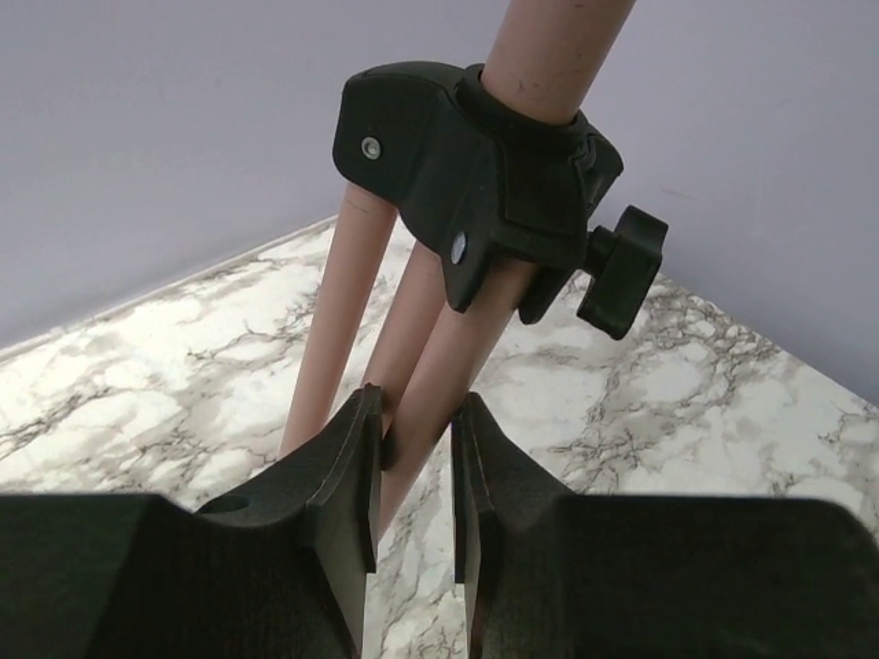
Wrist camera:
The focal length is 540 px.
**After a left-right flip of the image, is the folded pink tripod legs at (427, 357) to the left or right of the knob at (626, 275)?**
Right

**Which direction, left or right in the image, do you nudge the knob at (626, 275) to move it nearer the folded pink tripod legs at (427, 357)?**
Left

